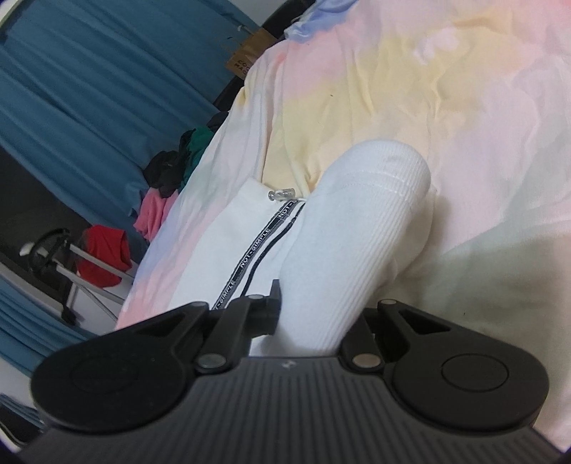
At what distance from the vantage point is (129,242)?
4.142 ft

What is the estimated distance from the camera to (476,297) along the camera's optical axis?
0.115m

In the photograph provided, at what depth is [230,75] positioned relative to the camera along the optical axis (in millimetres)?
1447

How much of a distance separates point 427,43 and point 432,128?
12.7cm

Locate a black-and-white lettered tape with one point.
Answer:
(253, 248)

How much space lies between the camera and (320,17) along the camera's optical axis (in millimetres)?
503

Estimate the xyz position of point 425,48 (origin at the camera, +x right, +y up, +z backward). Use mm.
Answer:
(140, 187, -206)

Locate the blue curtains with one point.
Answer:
(89, 89)

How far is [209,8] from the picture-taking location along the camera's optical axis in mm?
1237

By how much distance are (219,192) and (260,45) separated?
3.939 ft

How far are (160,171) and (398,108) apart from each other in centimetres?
134.1

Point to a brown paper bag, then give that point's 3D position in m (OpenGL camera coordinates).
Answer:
(250, 54), at (-0.217, 0.899, -1.161)

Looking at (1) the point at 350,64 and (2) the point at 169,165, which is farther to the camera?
(2) the point at 169,165

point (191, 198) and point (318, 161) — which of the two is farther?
point (191, 198)

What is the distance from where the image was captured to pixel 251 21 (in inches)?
54.59

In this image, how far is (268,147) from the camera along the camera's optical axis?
13.09 inches

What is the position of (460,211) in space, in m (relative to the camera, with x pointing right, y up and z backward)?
(0.104, 0.010, -0.140)

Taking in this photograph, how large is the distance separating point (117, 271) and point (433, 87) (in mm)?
1408

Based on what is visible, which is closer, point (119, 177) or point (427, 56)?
point (427, 56)

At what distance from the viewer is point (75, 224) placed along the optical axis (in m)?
1.214
